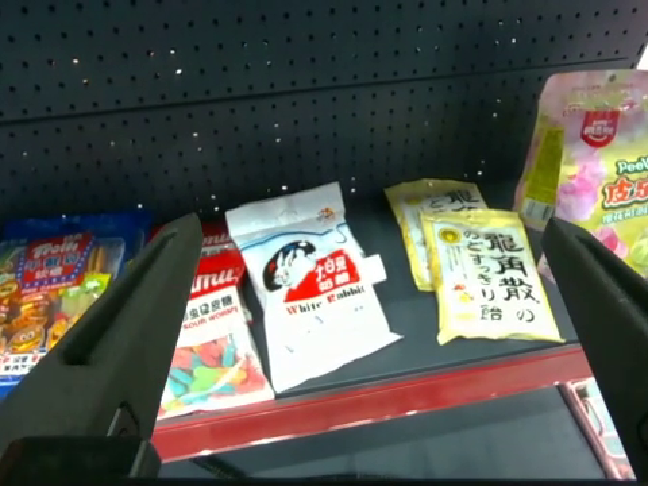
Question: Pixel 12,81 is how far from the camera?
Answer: Pixel 12,81 lies at roughly 482 millimetres from the camera.

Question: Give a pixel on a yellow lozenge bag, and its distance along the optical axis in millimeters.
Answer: 492,270, 507 millimetres

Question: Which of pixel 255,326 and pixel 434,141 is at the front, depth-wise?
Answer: Looking at pixel 255,326 and pixel 434,141, the camera sits closer to pixel 255,326.

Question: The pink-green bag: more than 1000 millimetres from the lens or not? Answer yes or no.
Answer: no

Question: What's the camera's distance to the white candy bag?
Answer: The white candy bag appears at a camera distance of 486 millimetres.

